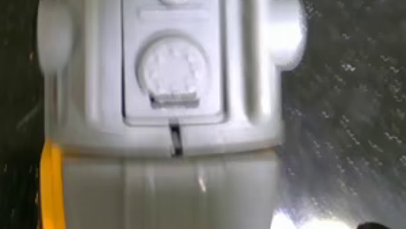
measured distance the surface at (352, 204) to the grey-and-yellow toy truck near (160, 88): 10.6 cm.
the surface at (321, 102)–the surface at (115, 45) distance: 9.8 cm.
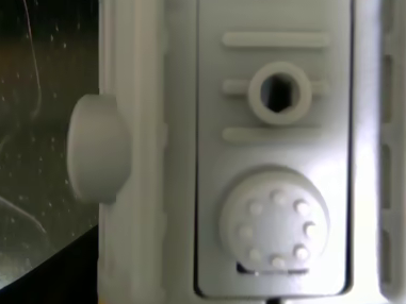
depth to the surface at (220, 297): 5.6 cm.
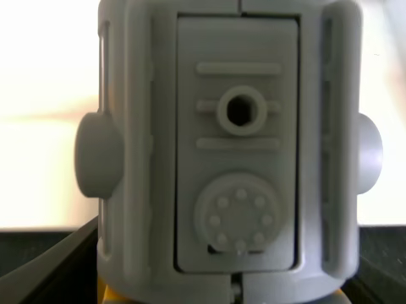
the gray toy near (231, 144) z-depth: 5.8 cm.
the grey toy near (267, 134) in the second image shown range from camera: 5.4 cm.
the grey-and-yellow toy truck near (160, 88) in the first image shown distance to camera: 7.3 cm.
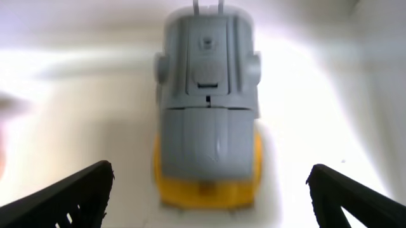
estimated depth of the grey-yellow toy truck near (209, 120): 8.6 cm.
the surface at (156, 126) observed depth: 15.1 cm.
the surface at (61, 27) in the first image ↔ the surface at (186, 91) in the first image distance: 2.4 cm.
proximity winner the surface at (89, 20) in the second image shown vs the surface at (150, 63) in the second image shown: The surface at (150, 63) in the second image shown.
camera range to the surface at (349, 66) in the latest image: 16.0 cm.
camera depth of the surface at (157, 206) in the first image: 7.4 cm.
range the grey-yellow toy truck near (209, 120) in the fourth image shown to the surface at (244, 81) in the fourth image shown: 2.2 cm.
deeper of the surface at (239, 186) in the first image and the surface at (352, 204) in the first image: The surface at (352, 204) in the first image.
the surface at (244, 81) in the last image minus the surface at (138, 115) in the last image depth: -6.7 cm.
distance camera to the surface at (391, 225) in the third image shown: 13.5 cm.
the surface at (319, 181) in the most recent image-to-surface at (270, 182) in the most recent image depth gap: 4.8 cm.
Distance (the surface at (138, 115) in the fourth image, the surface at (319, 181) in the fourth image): 12.1 cm.
